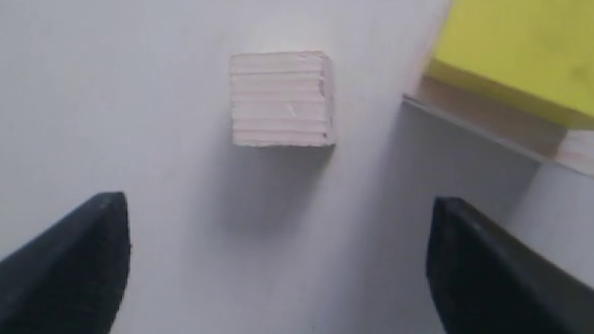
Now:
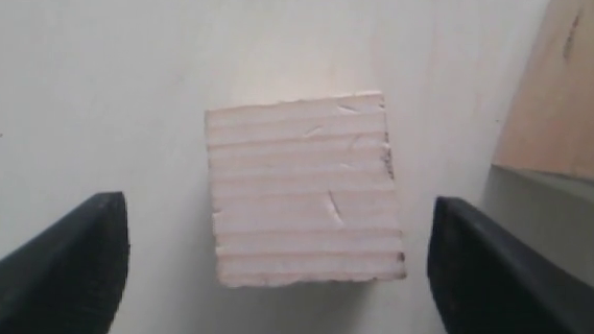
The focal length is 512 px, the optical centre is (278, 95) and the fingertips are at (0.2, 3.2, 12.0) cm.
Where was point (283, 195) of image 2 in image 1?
[267, 101]
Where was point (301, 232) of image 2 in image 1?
[275, 120]
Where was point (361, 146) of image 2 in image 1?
[309, 78]
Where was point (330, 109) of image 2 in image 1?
[294, 57]
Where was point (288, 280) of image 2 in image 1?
[267, 143]
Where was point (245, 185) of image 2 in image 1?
[248, 95]
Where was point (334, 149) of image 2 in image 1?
[295, 79]
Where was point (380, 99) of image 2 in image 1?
[320, 53]
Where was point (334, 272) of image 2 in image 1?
[289, 141]
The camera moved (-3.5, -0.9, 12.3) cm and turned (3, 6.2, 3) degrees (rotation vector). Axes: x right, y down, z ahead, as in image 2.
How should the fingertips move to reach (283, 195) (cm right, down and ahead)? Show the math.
In image 1: (267, 101)
Lens distortion: small
With the camera's turn undone = (267, 101) rotated by (-3, -6.2, -3) degrees = (212, 130)
Disparity in x = 212 - 283 = -71 px
Pixels from centre = 212 - 278 = -66 px
Depth = (focal length × move right - pixels from centre × move ahead) / disparity = (512 × (-3.5) - (-66) × 12.3) / (-71) = (-1792 - (-811.8)) / (-71) = -980.2 / (-71) = 13.8 cm
Right of the camera = (x - centre x) × depth / focal length = (283 - 278) × 13.8 / 512 = 0.1 cm
Down from the camera = (y - centre y) × depth / focal length = (195 - 95) × 13.8 / 512 = 2.7 cm
From the fingertips = (right, down, depth) - fingertips = (0.1, 2.7, 13.8) - (0.2, 3.2, 12.0) = (-0.1, -0.5, 1.8) cm
Is that point where the fingertips would close? no
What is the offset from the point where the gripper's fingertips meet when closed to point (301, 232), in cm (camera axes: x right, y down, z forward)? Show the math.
In image 1: (275, 120)
Lens distortion: small
With the camera's turn undone = (275, 120) rotated by (-3, -6.2, -3) degrees = (221, 149)
Disparity in y = 149 - 232 = -83 px
Pixels from centre = 149 - 95 = 54 px
Depth = (focal length × move down - pixels from centre × move ahead) / disparity = (512 × (-0.9) - 54 × 12.3) / (-83) = (-460.8 - 664.2) / (-83) = -1125 / (-83) = 13.6 cm
Right of the camera = (x - centre x) × depth / focal length = (301 - 278) × 13.6 / 512 = 0.6 cm
Down from the camera = (y - centre y) × depth / focal length = (232 - 95) × 13.6 / 512 = 3.6 cm
From the fingertips = (right, down, depth) - fingertips = (0.6, 3.6, 13.6) - (0.2, 3.2, 12.0) = (0.4, 0.4, 1.6) cm
Is that point where the fingertips would close? maybe
